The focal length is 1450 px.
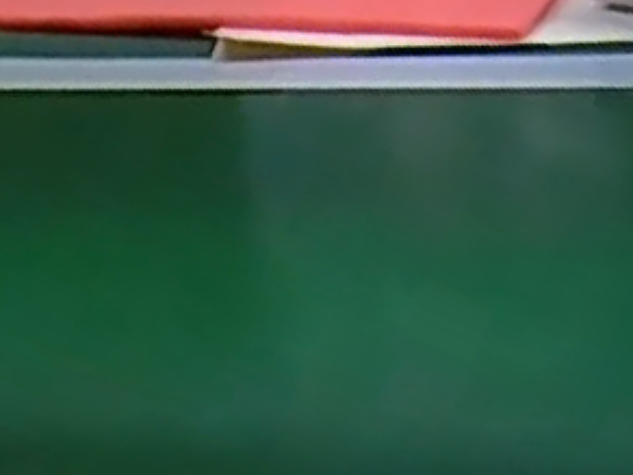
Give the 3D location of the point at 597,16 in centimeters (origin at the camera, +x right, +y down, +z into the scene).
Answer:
(17.0, -13.4, 86.3)

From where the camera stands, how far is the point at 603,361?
130.7 cm

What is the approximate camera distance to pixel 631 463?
1.298 m

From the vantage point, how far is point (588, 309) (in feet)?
4.292

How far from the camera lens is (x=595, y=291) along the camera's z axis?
130.2cm

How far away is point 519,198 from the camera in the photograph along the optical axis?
1321 mm

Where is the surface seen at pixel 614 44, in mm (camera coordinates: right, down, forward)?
(178, -116, 851)

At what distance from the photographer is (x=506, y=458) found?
1.355 meters

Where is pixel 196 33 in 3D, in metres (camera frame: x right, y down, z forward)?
(-0.075, -0.128, 0.912)

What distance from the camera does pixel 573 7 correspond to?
0.874 meters

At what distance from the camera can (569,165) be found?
4.233 ft

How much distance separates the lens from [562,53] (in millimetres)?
853
